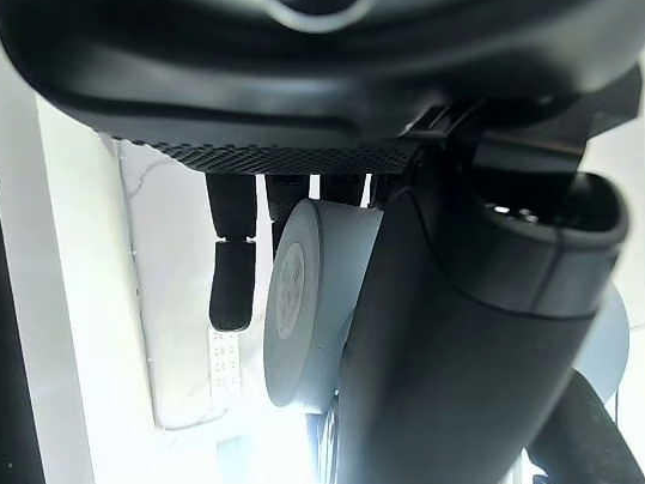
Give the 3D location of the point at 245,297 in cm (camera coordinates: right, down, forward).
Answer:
(-3.3, 2.4, 15.5)

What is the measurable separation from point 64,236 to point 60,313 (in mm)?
71

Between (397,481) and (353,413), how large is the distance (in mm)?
15

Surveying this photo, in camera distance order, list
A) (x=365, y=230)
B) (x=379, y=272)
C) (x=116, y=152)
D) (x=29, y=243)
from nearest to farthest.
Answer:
(x=379, y=272) < (x=365, y=230) < (x=29, y=243) < (x=116, y=152)

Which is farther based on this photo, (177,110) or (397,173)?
(397,173)

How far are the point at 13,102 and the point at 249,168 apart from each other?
33.9 cm

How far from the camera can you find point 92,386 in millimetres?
354

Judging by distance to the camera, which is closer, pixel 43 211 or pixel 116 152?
pixel 43 211

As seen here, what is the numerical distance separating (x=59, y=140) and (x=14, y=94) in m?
0.05

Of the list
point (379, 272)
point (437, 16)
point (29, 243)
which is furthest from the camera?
point (29, 243)

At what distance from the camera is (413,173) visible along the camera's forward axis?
0.07 m

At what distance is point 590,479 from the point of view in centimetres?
7.8

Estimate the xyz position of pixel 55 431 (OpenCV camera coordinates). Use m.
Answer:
(-0.250, 0.178, 0.339)

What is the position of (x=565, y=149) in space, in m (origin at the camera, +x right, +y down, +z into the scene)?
(0.038, -0.014, 0.057)

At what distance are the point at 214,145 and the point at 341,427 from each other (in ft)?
0.23

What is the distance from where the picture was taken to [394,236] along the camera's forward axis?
0.238 ft

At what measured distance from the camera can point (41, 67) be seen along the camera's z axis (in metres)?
0.05

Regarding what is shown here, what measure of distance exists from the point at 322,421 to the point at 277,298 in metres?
0.04

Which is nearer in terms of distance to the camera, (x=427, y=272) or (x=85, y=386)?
(x=427, y=272)

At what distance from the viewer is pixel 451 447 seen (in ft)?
0.23

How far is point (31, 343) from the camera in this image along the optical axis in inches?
12.85

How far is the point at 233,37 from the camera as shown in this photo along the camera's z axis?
52mm

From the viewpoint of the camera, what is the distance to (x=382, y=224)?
3.01 inches
